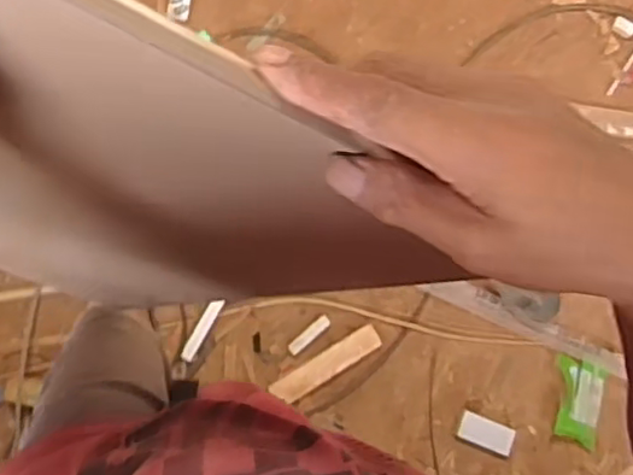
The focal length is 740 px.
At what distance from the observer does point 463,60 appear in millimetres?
1527

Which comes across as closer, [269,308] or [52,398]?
[52,398]

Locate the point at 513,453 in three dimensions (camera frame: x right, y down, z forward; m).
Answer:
(0.369, 0.411, 1.437)

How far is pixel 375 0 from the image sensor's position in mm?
1518

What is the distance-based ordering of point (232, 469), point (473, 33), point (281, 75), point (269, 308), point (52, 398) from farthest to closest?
point (473, 33), point (269, 308), point (52, 398), point (232, 469), point (281, 75)

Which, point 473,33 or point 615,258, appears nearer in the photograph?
point 615,258

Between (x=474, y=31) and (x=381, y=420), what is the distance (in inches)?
31.12

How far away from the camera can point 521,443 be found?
4.738 ft

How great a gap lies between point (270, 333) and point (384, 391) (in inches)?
9.56

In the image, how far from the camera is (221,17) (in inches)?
57.57

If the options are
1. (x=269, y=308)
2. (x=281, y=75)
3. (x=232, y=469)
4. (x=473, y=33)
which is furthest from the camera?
(x=473, y=33)

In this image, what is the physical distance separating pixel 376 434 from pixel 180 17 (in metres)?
0.873

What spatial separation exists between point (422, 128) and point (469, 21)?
1.383 meters

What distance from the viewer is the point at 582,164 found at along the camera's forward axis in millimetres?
250

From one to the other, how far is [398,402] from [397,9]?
77.5 cm

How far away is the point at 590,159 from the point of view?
0.253 metres

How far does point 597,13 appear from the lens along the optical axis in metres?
1.601

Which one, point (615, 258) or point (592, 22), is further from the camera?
point (592, 22)

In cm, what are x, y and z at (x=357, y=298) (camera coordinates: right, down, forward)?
(7.6, 11.7, 143.1)

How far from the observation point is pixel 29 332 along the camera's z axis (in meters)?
1.271

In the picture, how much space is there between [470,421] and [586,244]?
4.080 ft

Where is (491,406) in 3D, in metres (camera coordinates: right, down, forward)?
(0.337, 0.330, 1.474)

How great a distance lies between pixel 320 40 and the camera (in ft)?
4.893
